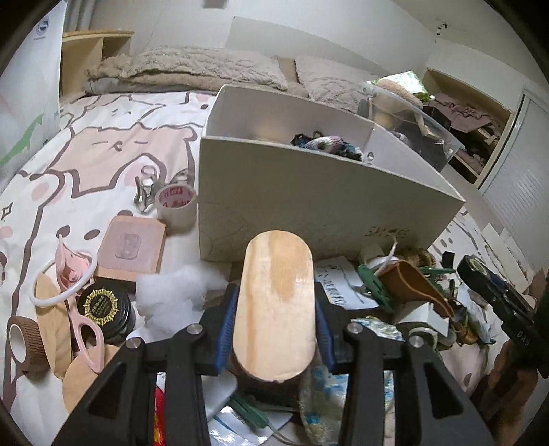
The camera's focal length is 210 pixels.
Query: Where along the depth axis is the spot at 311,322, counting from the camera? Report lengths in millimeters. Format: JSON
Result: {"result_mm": 91}
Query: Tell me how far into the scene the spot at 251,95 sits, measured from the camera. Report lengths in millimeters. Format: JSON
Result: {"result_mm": 292}
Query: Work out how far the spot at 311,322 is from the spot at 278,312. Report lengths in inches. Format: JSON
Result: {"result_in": 0.6}
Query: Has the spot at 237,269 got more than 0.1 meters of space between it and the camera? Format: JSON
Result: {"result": true}
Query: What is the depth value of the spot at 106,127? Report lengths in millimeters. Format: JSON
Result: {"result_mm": 303}
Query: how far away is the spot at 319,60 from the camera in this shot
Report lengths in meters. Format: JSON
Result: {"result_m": 0.794}
